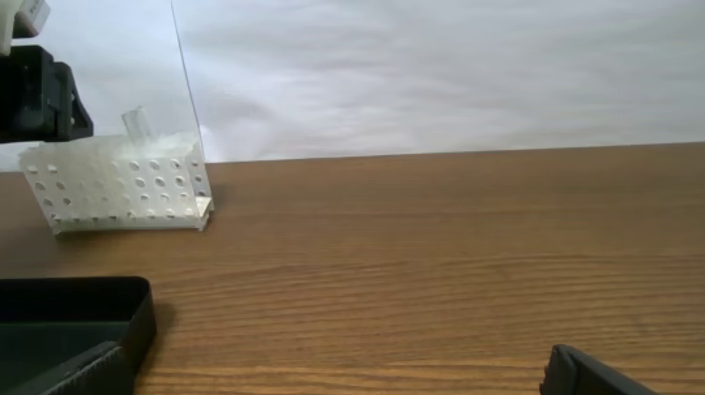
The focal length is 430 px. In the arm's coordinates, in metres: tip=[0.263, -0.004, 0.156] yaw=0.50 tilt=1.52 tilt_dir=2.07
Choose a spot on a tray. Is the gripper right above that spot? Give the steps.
Tray: at (11, 331)
Going straight down, the gripper lands: below the picture
Gap right in the picture ≈ -0.282 m
Gap up in the picture ≈ 0.188 m
Picture right, in the arm's axes = (cos(yaw), sin(yaw)) = (cos(0.50), sin(0.50)) = (0.878, 0.479)
Picture up, in the arm's axes = (-sin(yaw), cos(yaw)) = (-0.479, 0.878)
Move = gap right × picture right + gap up × picture up = -0.282 × (0.878, 0.479) + 0.188 × (-0.479, 0.878) = (-0.338, 0.030) m
New position = tip + move = (0.263, -0.004) + (-0.338, 0.030) = (-0.075, 0.026) m
Length of the move = √((-0.338)² + 0.030²) = 0.339 m
Lined up (within 0.02 m)? 0.339 ≥ 0.02, so no
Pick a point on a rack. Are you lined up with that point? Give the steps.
Rack: at (116, 187)
Going straight down, the gripper lands: below the picture
Gap right in the picture ≈ -0.247 m
Gap up in the picture ≈ 0.347 m
Picture right, in the arm's axes = (cos(yaw), sin(yaw)) = (cos(0.50), sin(0.50)) = (0.878, 0.479)
Picture up, in the arm's axes = (-sin(yaw), cos(yaw)) = (-0.479, 0.878)
Move = gap right × picture right + gap up × picture up = -0.247 × (0.878, 0.479) + 0.347 × (-0.479, 0.878) = (-0.383, 0.186) m
New position = tip + move = (0.263, -0.004) + (-0.383, 0.186) = (-0.120, 0.182) m
Length of the move = √((-0.383)² + 0.186²) = 0.426 m
Lined up (within 0.02 m)? 0.426 ≥ 0.02, so no
